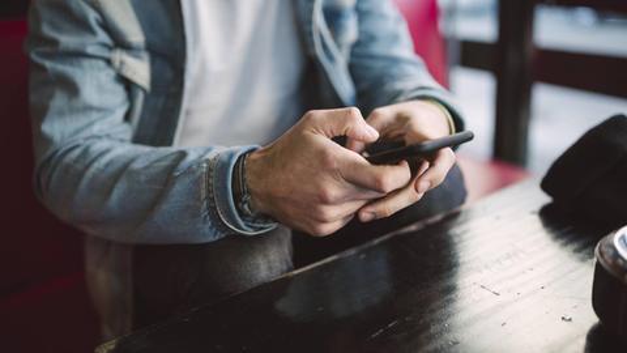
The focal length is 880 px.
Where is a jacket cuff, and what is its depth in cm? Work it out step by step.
Position in the image: (227, 198)
Edges: (220, 152), (246, 234)
Apparent size = √((246 - 220)² + (234 - 152)²) = 86 px
Physical size ≈ 9.6 cm
Depth = focal length · physical size / apparent size = 880 · 9.6 / 86 = 98.2 cm
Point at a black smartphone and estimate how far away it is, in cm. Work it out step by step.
Position in the image: (419, 149)
Edges: (369, 161), (473, 135)
Apparent size = √((473 - 369)² + (161 - 135)²) = 107 px
Physical size ≈ 11.3 cm
Depth = focal length · physical size / apparent size = 880 · 11.3 / 107 = 92.9 cm
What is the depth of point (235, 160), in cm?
98.6
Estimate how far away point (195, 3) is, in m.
1.20
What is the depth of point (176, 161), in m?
1.02
